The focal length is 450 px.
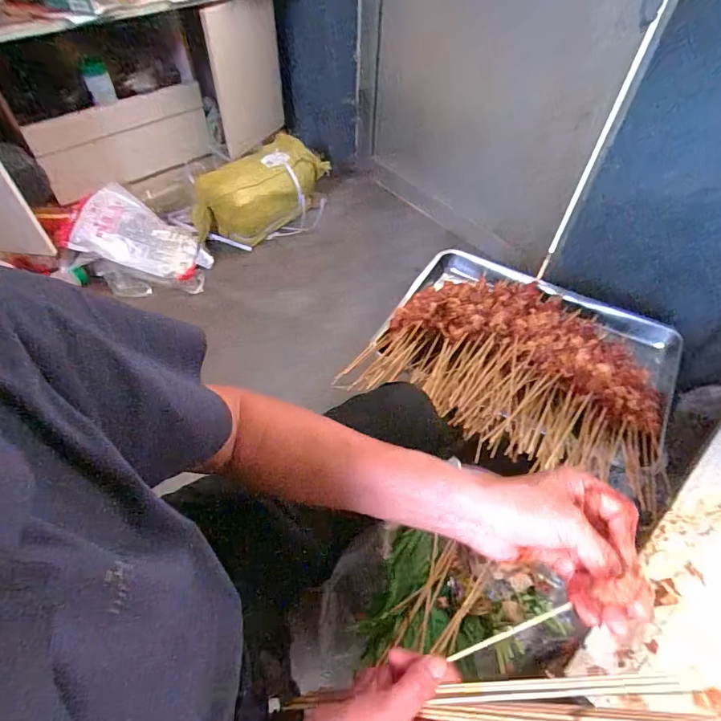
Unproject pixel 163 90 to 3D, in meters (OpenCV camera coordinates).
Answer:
(-0.496, -0.680, 1.134)

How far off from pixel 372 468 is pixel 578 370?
44.6cm

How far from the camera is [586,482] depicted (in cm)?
33.5

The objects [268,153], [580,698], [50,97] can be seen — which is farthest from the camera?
[268,153]

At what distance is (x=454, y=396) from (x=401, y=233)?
92.9cm

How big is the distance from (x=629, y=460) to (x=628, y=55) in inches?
34.19

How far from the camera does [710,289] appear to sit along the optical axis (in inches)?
36.28

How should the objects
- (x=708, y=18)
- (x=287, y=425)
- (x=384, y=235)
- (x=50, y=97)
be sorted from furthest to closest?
(x=384, y=235) → (x=50, y=97) → (x=708, y=18) → (x=287, y=425)

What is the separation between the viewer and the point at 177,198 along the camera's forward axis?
49.71 inches

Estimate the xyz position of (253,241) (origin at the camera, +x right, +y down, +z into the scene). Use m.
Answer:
(-0.311, -0.346, 1.306)

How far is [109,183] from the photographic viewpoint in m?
1.198

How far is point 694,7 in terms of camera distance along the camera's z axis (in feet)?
2.540

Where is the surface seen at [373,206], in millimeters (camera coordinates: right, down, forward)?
(43, -504, 1478)

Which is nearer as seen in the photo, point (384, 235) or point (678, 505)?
point (678, 505)

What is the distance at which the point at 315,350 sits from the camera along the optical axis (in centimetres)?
114.9

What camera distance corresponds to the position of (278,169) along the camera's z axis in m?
1.260

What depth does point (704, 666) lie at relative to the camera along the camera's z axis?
33.3 cm

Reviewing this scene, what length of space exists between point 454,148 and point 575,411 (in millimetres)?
1091

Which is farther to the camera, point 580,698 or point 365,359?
point 365,359

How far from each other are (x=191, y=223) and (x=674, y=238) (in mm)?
1213

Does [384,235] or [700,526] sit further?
[384,235]

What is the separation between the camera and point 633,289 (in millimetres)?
1042

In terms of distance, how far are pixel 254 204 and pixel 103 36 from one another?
18.69 inches
